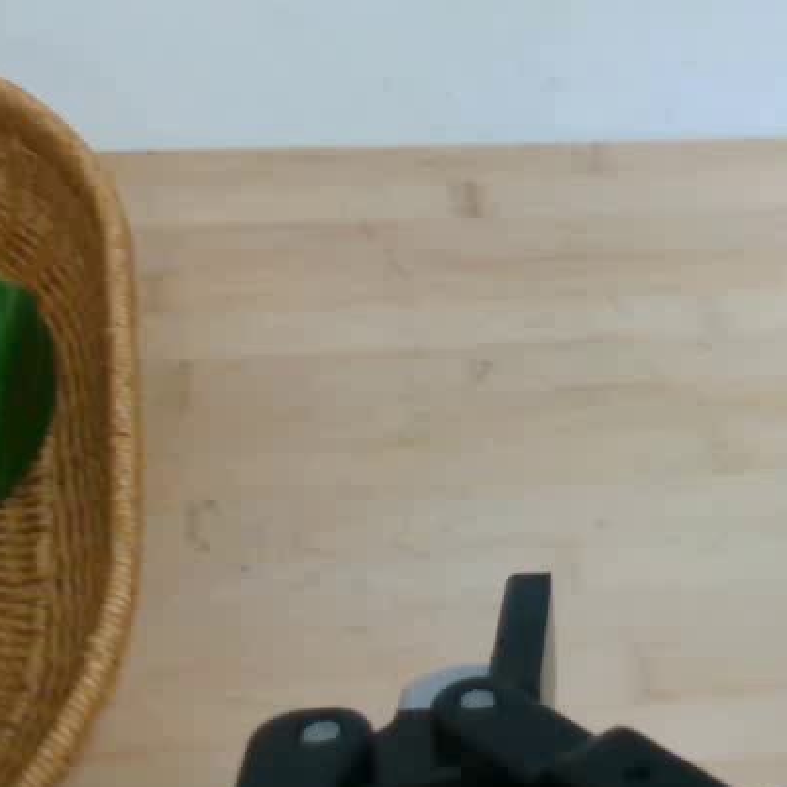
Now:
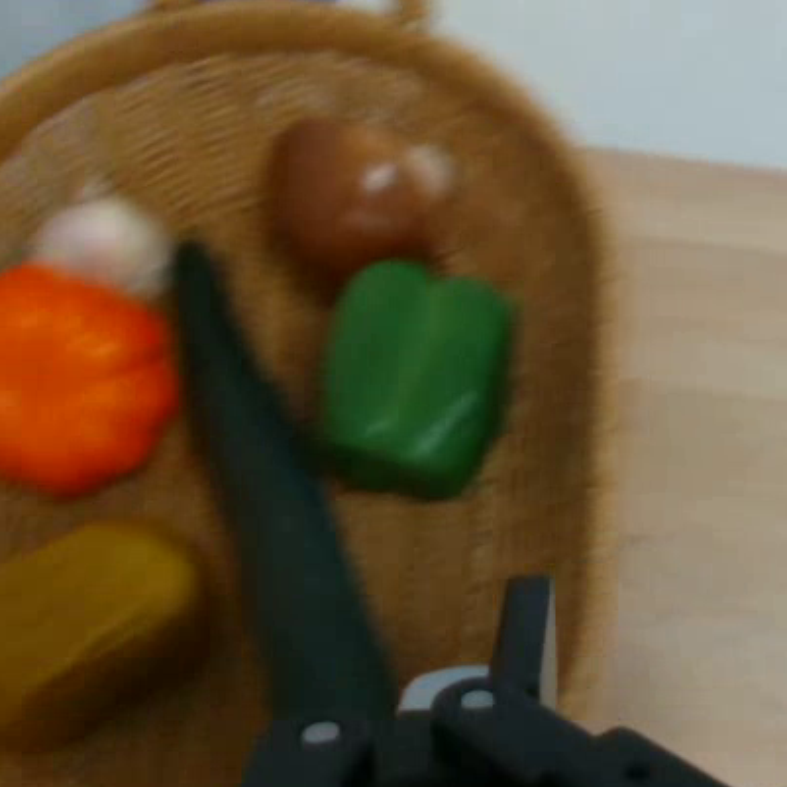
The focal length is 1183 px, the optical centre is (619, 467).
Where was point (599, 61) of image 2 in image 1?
[124, 77]
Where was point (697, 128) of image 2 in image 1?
[229, 124]
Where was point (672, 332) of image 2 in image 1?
[221, 309]
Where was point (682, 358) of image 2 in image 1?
[234, 331]
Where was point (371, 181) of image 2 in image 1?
out of view
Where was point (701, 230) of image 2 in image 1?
[241, 213]
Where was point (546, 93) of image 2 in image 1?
[73, 113]
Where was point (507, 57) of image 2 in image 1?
[30, 87]
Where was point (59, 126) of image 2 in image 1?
out of view
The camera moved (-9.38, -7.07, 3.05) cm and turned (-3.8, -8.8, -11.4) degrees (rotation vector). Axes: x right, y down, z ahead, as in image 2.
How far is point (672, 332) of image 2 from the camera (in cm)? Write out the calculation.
In image 1: (221, 309)
Lens distortion: small
Without the rotation = (221, 309) rotated by (3.8, 8.8, 11.4) degrees = (455, 179)
Disparity in x = 455 − 672 = -217 px
Pixels from centre = 455 − 619 = -164 px
Depth = (focal length × move right − pixels from centre × move ahead) / disparity = (1183 × (-9.38) − (-164) × 3.05) / (-217) = (-11096.54 − (-500.2)) / (-217) = -10596.34 / (-217) = 48.8 cm
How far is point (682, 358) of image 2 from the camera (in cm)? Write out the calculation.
In image 1: (234, 331)
Lens distortion: small
Without the rotation = (234, 331) rotated by (3.8, 8.8, 11.4) degrees = (463, 203)
Disparity in x = 463 − 682 = -219 px
Pixels from centre = 463 − 619 = -156 px
Depth = (focal length × move right − pixels from centre × move ahead) / disparity = (1183 × (-9.38) − (-156) × 3.05) / (-219) = (-11096.54 − (-475.8)) / (-219) = -10620.74 / (-219) = 48.5 cm
